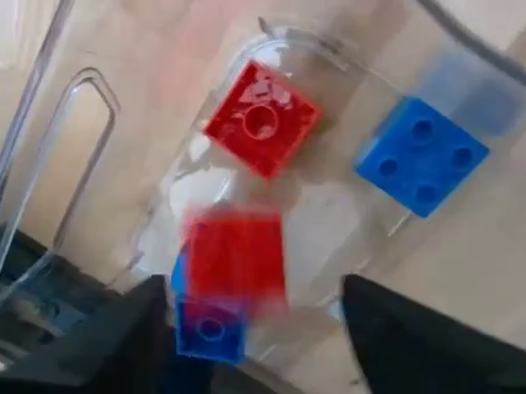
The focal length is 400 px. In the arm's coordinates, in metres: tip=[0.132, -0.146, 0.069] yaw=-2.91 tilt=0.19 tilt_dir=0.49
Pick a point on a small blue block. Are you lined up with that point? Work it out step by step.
Small blue block: at (423, 154)
Going straight down, the gripper lands at: (268, 201)
Error right in the image ~ 0.053 m
Error up in the image ~ 0.031 m
Image right, in the arm's axes = (cos(yaw), sin(yaw)) = (cos(-2.91), sin(-2.91)) = (-0.973, -0.230)
Image up, in the arm's axes = (-sin(yaw), cos(yaw)) = (0.230, -0.973)
Move = error right * image right + error up * image up = 0.053 * (-0.973, -0.230) + 0.031 * (0.230, -0.973) = (-0.044, -0.042) m
Goal = tip + move = (0.132, -0.146) + (-0.044, -0.042) = (0.088, -0.188) m
Length of the move = sqrt((-0.044)**2 + (-0.042)**2) = 0.061 m
Lined up (within 0.02 m)? 0.061 >= 0.02, so no
